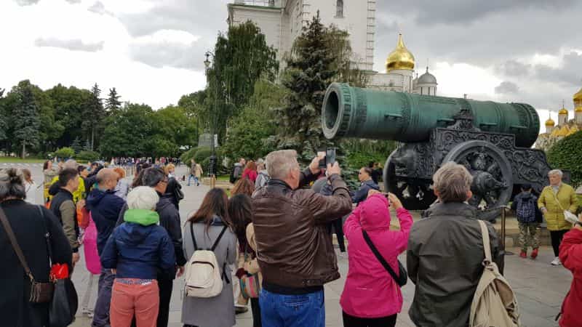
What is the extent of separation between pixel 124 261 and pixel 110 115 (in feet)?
253

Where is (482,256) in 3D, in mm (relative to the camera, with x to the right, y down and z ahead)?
(1085, 525, 2783)

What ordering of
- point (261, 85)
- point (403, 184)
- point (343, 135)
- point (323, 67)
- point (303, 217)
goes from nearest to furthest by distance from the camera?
point (303, 217)
point (343, 135)
point (403, 184)
point (323, 67)
point (261, 85)

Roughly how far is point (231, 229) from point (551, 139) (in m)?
43.8

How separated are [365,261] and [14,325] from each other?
2.35 meters

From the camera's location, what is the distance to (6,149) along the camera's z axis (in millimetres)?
72812

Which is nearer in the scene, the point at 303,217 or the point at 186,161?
the point at 303,217

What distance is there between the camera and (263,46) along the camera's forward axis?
3516cm

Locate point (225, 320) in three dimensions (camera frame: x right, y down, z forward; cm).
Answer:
(-50, 121, 378)

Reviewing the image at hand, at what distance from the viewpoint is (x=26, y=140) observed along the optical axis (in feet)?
216

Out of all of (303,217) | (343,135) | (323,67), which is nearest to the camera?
(303,217)

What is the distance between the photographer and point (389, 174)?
10898 mm

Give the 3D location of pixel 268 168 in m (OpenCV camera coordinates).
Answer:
(-0.14, 0.03, 3.08)

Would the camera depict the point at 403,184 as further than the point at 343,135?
Yes

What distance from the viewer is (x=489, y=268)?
2.73 meters

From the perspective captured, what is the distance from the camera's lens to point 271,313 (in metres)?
3.02

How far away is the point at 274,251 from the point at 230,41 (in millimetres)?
32892

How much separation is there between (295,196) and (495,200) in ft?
24.5

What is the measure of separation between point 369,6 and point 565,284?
38.9m

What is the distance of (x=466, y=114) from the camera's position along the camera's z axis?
9523 mm

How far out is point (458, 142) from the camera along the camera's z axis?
929cm

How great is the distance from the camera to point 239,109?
109 feet

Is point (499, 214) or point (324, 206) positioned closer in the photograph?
point (324, 206)
